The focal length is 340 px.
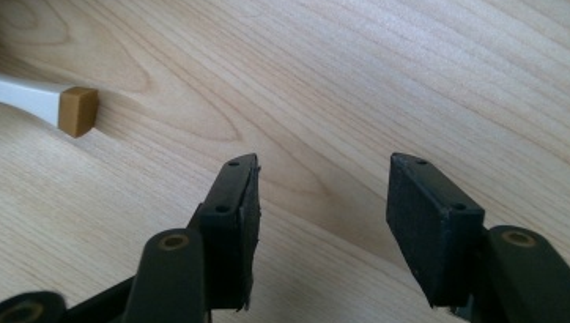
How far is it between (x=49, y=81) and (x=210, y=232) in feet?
0.36

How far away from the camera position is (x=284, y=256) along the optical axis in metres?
0.13

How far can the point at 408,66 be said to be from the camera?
128 mm

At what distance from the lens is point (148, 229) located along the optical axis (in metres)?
0.14

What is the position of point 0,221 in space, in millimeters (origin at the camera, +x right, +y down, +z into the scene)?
(-112, 24, 138)

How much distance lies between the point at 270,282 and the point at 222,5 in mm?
108

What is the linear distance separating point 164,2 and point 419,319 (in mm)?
157

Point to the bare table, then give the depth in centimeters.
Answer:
(435,62), 12.7 centimeters

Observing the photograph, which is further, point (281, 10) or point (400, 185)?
point (281, 10)

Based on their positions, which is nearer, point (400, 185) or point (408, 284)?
point (400, 185)

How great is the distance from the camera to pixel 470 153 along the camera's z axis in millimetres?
128

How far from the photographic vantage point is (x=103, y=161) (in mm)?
135

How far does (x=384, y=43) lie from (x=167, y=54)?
8.3 centimetres

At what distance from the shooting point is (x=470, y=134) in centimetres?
12.8

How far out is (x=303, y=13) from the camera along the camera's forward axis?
128 millimetres

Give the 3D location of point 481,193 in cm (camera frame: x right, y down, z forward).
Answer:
(7.5, 1.2, 12.9)

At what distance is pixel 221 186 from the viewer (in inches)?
3.22

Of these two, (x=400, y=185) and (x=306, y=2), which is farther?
(x=306, y=2)
